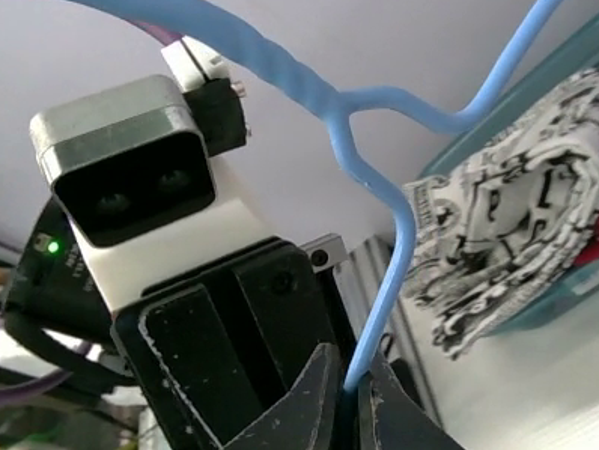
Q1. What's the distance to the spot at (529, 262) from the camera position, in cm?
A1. 46.0 centimetres

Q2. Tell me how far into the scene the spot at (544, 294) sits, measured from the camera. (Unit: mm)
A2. 504 millimetres

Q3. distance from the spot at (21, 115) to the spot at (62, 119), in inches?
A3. 21.8 inches

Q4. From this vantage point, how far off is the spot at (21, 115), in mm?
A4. 669 millimetres

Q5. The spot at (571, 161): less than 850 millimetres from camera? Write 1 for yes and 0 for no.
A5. 1

